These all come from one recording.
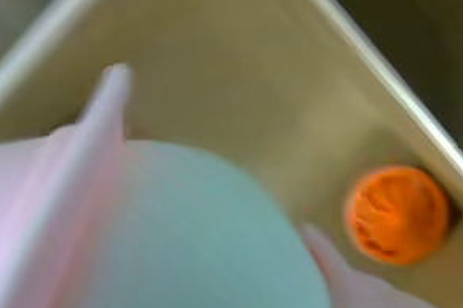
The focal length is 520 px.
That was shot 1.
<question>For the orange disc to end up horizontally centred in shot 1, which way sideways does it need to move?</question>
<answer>Left.</answer>
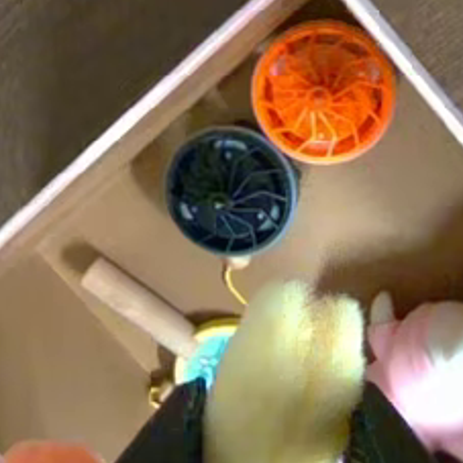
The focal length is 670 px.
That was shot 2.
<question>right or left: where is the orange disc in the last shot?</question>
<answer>Right.</answer>
